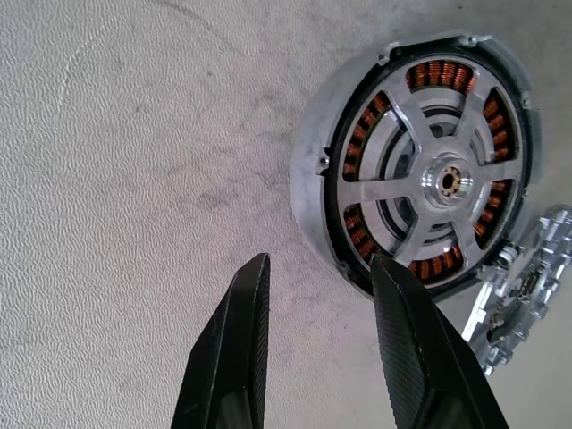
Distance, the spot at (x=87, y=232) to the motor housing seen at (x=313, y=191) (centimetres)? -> 7.9 cm.
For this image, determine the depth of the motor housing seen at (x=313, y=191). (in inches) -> 5.0 in.
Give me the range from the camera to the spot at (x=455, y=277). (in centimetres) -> 14.3 cm.
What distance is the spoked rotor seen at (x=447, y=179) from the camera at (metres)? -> 0.128 m.
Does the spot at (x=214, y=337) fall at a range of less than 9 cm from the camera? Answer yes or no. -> Yes.
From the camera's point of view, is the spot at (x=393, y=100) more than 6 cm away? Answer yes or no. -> Yes.
